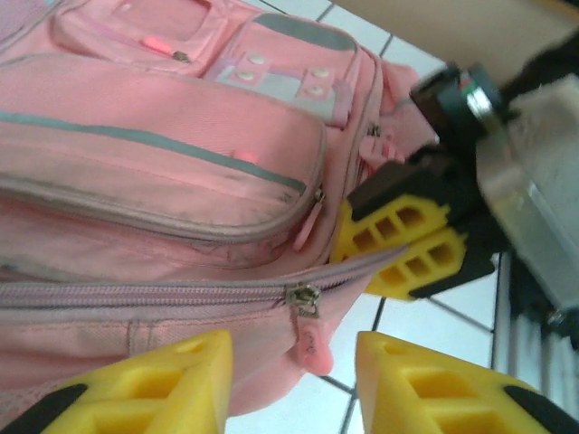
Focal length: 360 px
### In image pixel coordinates, with x growing rightward, does the zip slider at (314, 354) have a smaller x value than the grey-green strip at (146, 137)?
A) no
B) yes
A) no

### To move the view from the zip slider over to the grey-green strip, should the camera pan left or right?
A) left
B) right
A) left

### To tow the backpack at (146, 187) closer to the centre of the photo, which side of it should the rope be tied to, left or right?
A) left
B) right
B) right

### For a narrow frame that holds only half the photo, left or right, which half should go in so the part of the backpack at (146, 187) is excluded?
A) right
B) left
A) right

